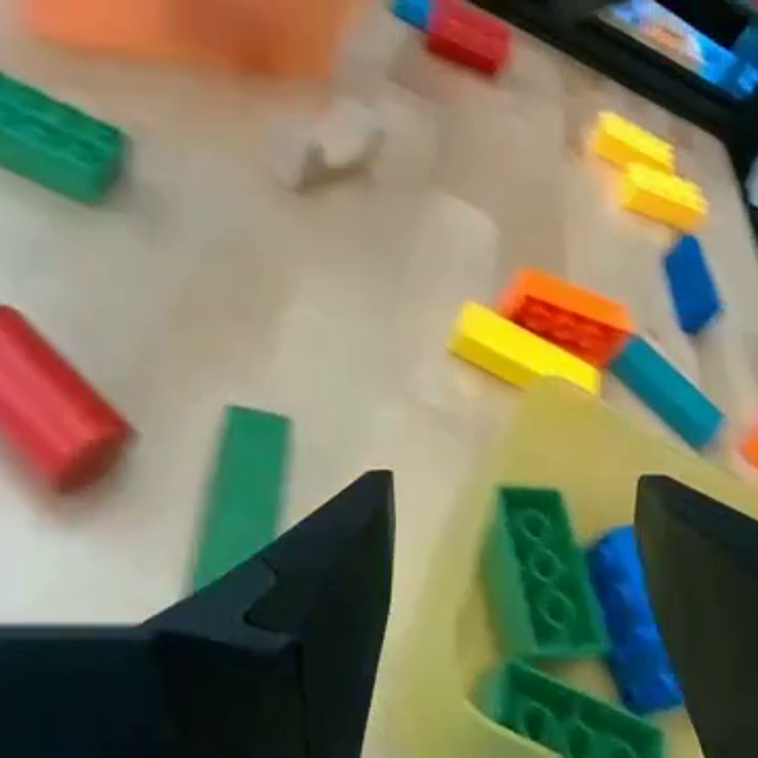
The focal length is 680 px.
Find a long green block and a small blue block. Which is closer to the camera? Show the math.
Long green block: at (245, 493), depth ≈ 22.8 cm
Small blue block: at (643, 369), depth ≈ 36.6 cm
Comparison: 22.8 < 36.6
Closer to the camera: long green block
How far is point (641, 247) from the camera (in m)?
0.472
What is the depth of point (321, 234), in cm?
34.1
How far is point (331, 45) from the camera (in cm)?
40.9
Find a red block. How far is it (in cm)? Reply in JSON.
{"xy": [20, 382], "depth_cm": 20.2}
